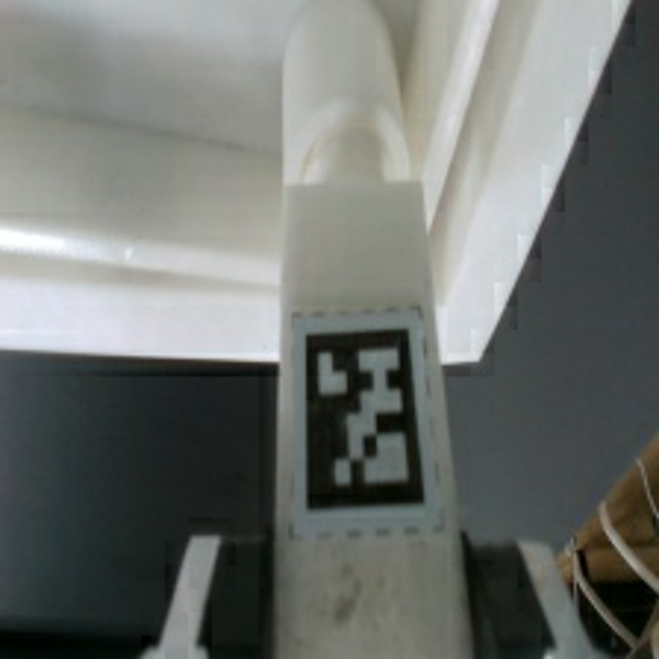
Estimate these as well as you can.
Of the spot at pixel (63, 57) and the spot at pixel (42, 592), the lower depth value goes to the spot at pixel (63, 57).
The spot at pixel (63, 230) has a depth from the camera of 4.9 in.
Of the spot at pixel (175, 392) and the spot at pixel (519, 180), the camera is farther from the spot at pixel (175, 392).
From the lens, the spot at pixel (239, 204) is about 5.4 in away.
